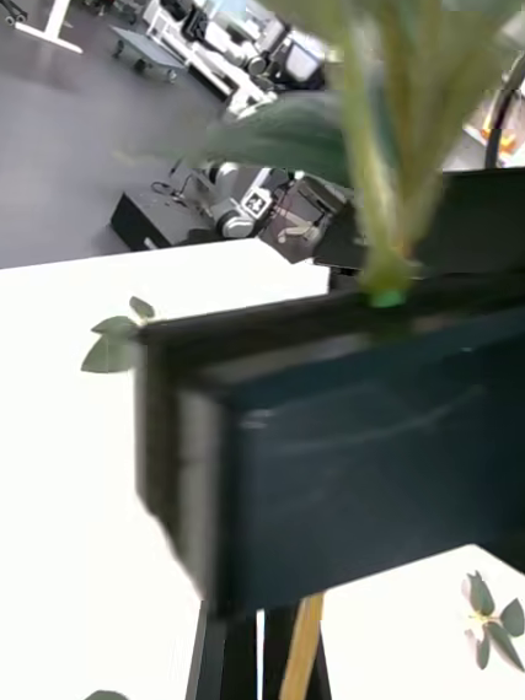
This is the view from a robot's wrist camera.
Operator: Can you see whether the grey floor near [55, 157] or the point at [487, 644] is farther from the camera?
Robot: The grey floor near [55, 157].
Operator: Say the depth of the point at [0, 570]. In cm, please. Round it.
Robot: 29 cm.
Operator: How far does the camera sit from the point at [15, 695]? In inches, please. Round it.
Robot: 10 in.
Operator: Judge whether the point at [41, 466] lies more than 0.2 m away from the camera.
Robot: Yes.
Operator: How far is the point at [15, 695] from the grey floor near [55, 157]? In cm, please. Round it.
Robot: 273 cm.
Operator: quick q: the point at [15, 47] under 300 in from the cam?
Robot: Yes.
